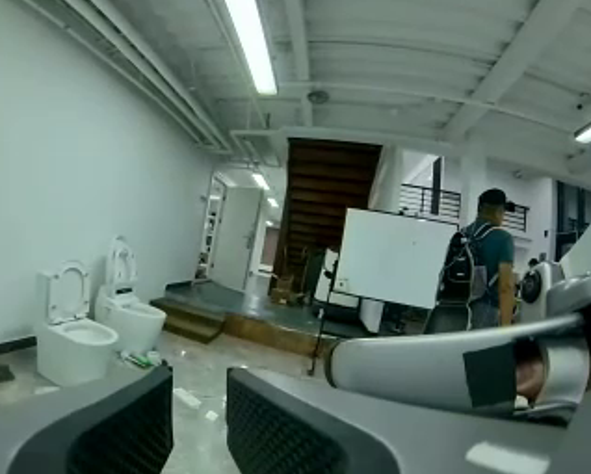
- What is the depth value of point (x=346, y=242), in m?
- Depth: 2.908 m.
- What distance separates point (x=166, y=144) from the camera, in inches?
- Depth: 117.9 in.
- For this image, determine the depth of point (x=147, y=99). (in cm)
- 246.4 cm, roughly.
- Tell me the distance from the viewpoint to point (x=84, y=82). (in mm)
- The depth is 1608 mm.
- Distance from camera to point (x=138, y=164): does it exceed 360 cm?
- nope
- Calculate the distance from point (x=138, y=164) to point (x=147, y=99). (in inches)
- Approximately 28.0 in.
